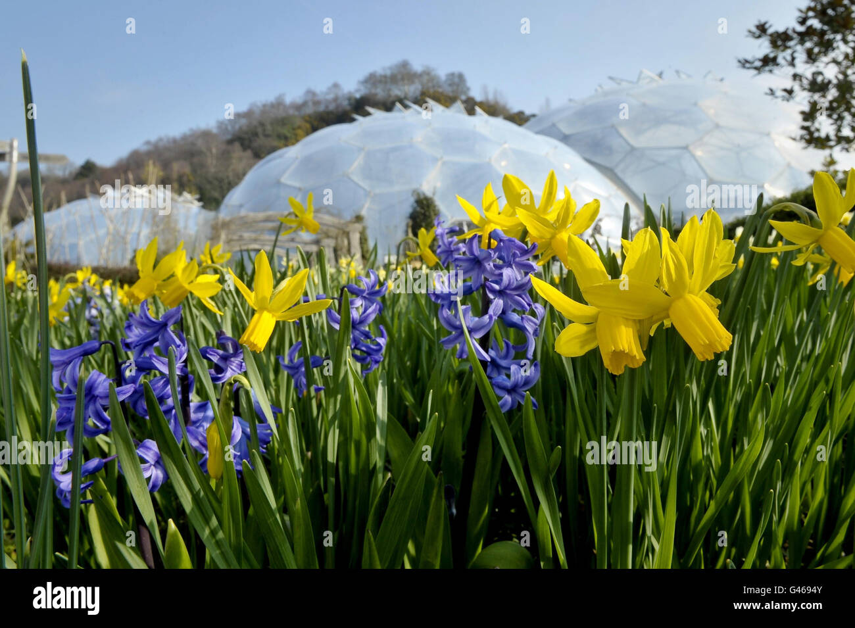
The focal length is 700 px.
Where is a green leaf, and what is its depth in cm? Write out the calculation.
Location: (189, 487)
Edge pixels: (143, 383), (227, 567)
Apparent size = √((227 - 143)² + (567 - 383)²) = 202 px
Physical size ≈ 11.0 cm
Depth = focal length × physical size / apparent size = 700 × 11.0 / 202 = 38.1 cm
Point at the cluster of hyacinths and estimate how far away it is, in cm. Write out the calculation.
Location: (504, 274)
Edge pixels: (499, 406), (521, 182)
Apparent size = √((521 - 499)² + (406 - 182)²) = 225 px
Physical size ≈ 15.3 cm
Depth = focal length × physical size / apparent size = 700 × 15.3 / 225 = 47.6 cm
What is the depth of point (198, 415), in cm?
43.9
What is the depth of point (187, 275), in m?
0.473
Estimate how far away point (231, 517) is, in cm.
38.4
